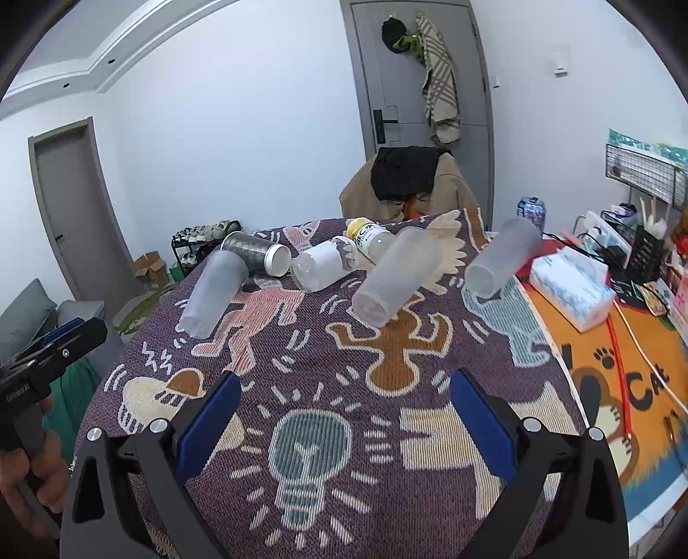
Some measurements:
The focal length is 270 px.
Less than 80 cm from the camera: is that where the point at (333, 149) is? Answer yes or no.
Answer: No
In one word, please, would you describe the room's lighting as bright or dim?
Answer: Bright
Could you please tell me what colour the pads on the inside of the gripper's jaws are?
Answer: The pads on the inside of the jaws are blue.
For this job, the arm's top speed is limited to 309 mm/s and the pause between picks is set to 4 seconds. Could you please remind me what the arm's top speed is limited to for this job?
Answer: 309 mm/s
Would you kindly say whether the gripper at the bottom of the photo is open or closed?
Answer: The gripper at the bottom of the photo is open.
